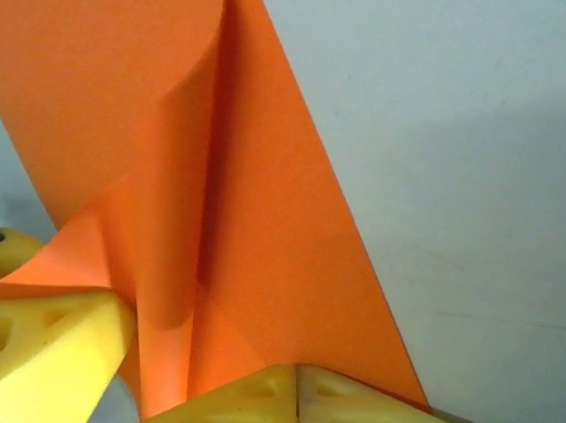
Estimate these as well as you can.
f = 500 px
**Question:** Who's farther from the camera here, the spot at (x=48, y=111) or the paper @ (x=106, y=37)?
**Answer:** spot at (x=48, y=111)

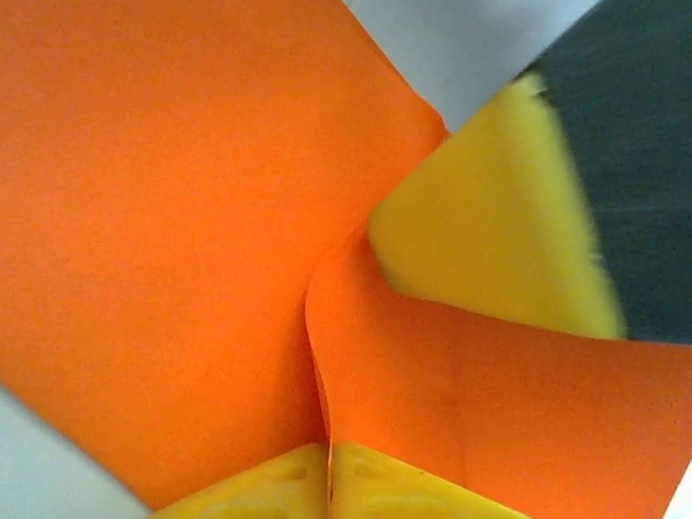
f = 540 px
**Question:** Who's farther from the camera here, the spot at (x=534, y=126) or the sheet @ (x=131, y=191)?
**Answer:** sheet @ (x=131, y=191)

